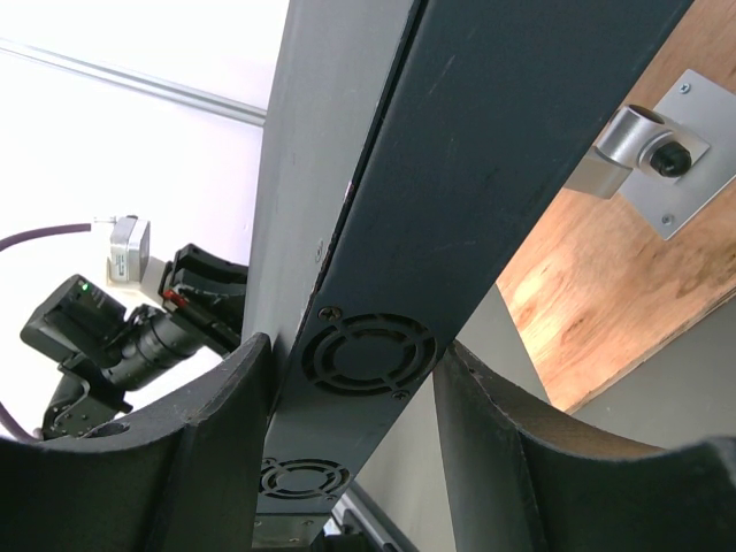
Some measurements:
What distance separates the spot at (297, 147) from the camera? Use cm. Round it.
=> 18 centimeters.
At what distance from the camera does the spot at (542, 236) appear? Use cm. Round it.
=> 48 centimeters.
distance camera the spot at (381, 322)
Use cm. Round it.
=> 12 centimeters.
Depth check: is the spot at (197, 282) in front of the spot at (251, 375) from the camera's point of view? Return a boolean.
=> False
